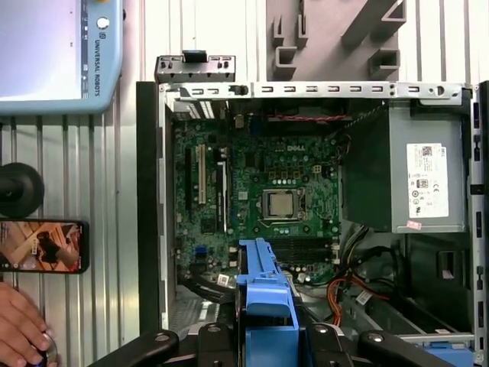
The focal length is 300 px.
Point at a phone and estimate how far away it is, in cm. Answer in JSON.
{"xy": [34, 245], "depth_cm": 44.5}
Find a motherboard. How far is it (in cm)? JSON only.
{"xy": [252, 181], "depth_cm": 44.8}
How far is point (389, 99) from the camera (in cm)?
30.9
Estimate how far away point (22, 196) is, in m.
0.447
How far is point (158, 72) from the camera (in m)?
0.330
